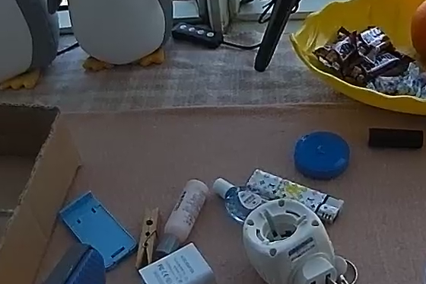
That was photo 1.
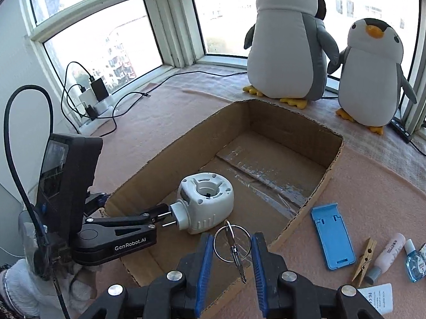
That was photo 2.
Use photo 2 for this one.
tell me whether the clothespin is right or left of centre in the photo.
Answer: right
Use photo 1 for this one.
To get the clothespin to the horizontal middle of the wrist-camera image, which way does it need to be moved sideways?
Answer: right
